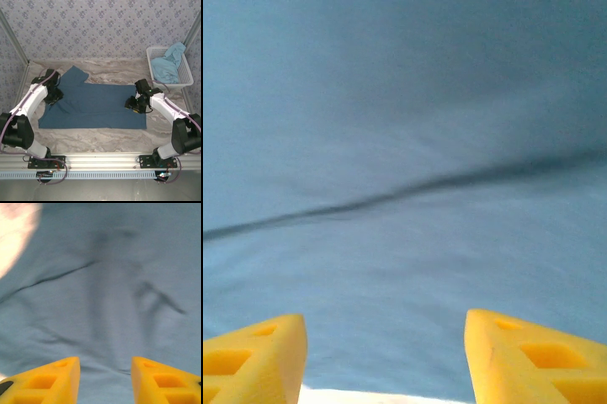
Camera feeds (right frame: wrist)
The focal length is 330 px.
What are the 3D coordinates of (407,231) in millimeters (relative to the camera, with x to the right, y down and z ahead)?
(1, 15, 168)

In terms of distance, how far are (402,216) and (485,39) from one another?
8.6 centimetres

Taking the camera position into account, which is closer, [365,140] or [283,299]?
[365,140]

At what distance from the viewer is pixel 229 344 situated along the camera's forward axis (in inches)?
2.75

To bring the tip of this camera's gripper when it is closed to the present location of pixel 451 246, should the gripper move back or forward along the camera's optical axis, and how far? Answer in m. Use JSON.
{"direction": "forward", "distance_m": 0.070}

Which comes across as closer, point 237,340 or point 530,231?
point 237,340

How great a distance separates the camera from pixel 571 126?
0.132m

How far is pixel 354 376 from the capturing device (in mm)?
212

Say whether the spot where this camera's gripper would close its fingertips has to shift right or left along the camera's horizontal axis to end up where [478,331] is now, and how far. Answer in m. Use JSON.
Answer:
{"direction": "right", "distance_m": 0.024}

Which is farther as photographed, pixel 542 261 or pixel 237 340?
pixel 542 261

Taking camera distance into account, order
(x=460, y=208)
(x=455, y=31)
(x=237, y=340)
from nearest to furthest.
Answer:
(x=237, y=340) < (x=455, y=31) < (x=460, y=208)

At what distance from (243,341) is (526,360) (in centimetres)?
6.1

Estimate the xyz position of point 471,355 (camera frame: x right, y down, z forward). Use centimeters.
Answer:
(1.8, 4.1, 8.9)

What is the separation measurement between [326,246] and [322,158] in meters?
0.051

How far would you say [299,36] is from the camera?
15.3 cm

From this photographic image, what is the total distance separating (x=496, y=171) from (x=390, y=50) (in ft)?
0.230

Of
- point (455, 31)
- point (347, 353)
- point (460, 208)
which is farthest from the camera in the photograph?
point (347, 353)

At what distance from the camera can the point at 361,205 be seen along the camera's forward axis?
0.172m

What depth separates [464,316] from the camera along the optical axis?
0.174 meters

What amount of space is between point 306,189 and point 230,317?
0.131 meters

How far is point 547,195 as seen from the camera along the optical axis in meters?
0.143

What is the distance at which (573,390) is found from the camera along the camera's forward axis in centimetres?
6.1

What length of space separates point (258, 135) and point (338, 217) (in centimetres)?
6.4

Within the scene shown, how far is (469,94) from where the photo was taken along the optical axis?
5.50 inches

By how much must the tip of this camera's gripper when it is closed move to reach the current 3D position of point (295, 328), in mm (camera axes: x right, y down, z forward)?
(-23, -3, -10)

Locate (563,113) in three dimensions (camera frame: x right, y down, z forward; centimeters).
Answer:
(6.2, -3.5, 13.2)

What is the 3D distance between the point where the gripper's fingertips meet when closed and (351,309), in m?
0.110
